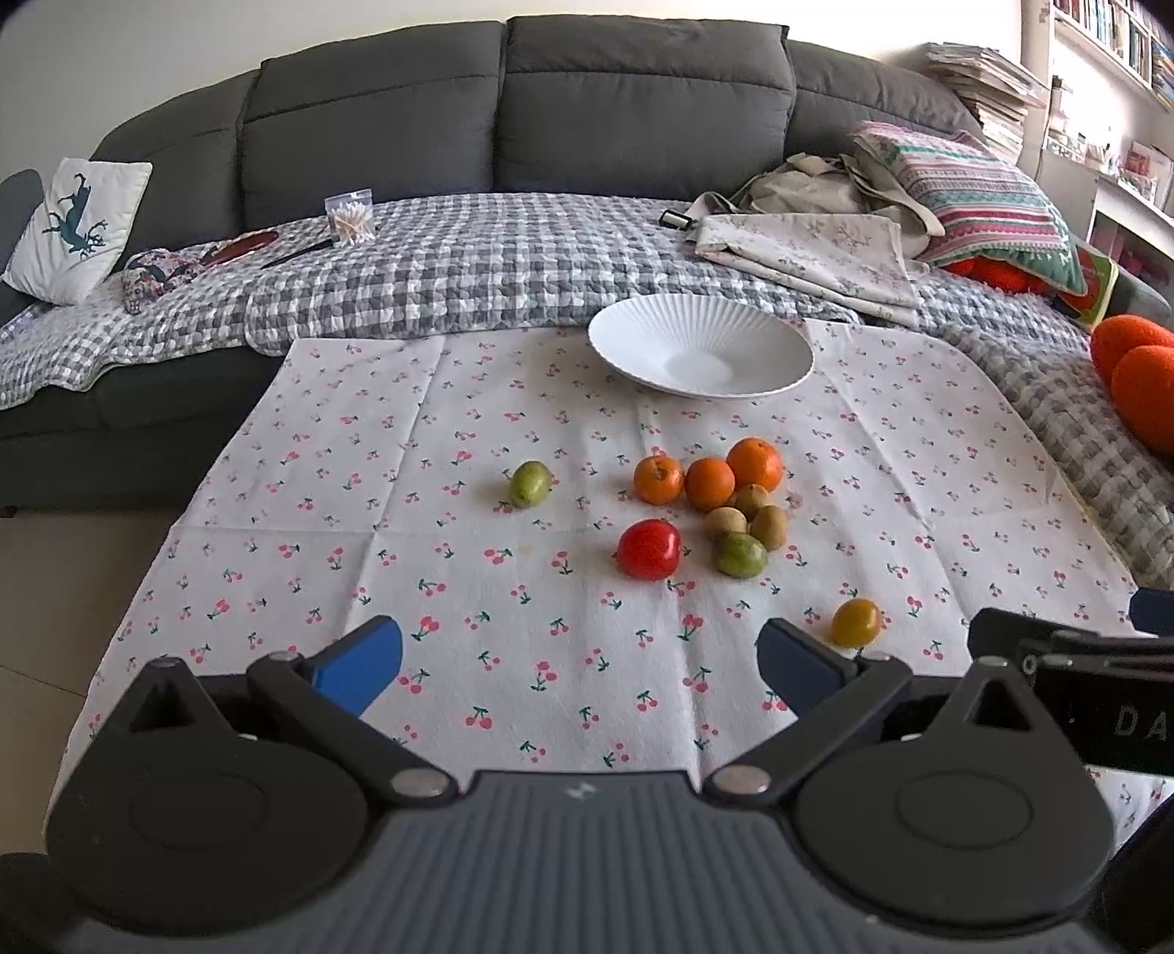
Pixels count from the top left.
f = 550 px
The true width of the red tomato is four centimetres.
The white ribbed bowl lies at roughly fifty-four centimetres from the camera.
The nearer to the camera, of the grey checked blanket at (450, 263) and the green fruit at (739, 555), is the green fruit.
